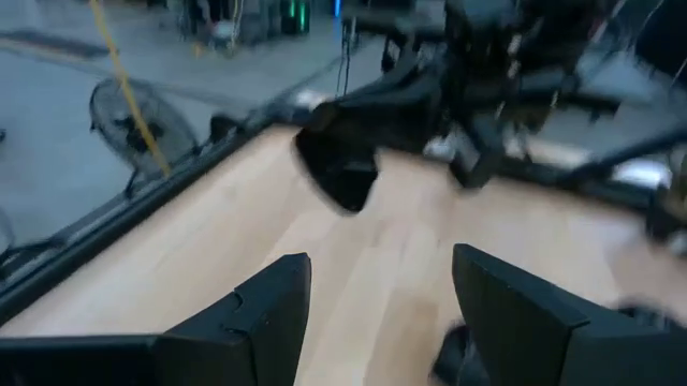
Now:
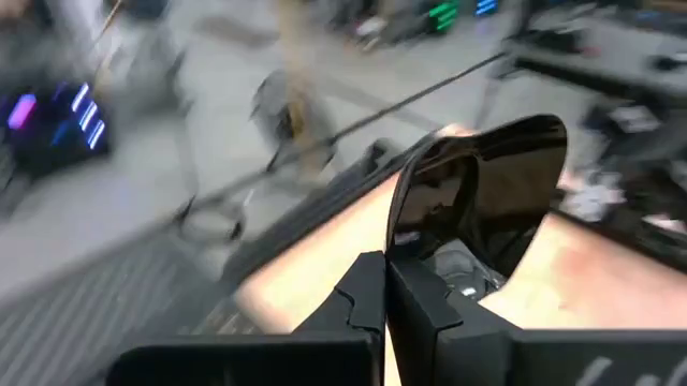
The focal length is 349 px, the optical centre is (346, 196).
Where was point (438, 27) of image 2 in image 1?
[295, 26]
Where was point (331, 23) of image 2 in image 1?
[182, 29]
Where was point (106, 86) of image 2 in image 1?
out of view
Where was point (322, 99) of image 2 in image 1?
[182, 107]
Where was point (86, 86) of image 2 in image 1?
out of view
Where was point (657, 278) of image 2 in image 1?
[511, 194]
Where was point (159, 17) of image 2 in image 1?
out of view
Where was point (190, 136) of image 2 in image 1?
[9, 171]
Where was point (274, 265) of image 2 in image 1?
[75, 277]
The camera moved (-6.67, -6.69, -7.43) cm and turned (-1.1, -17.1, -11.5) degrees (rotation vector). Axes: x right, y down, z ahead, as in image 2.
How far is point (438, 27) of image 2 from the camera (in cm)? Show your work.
Match in image 1: (295, 26)
Lens distortion: small
Without the rotation = (295, 26) rotated by (1.1, 17.1, 11.5) degrees = (436, 19)
Disparity in y = 19 - 27 = -8 px, too small to triangulate
Depth ~ 454.3 cm
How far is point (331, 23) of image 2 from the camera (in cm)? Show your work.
Match in image 1: (182, 29)
Lens distortion: small
Without the rotation = (182, 29) rotated by (1.1, 17.1, 11.5) degrees = (329, 16)
Disparity in y = 16 - 23 = -7 px, too small to triangulate
Depth ~ 492.5 cm
